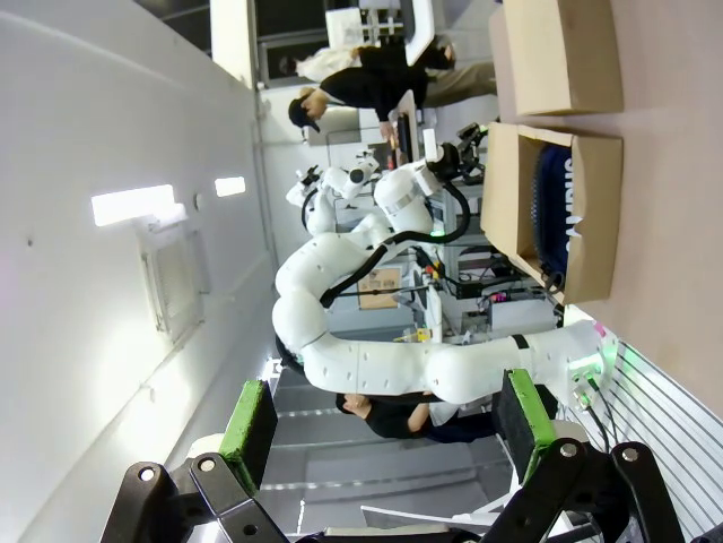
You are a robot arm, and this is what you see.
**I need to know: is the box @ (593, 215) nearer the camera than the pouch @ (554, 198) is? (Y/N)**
Y

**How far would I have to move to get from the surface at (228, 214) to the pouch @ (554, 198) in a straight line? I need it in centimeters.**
411.7 centimeters

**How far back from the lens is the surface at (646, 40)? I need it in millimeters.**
347 millimeters

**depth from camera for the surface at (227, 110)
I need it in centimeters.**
440.2 centimeters

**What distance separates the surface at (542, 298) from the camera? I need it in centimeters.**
231.4 centimeters

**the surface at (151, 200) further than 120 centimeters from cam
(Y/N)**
Y

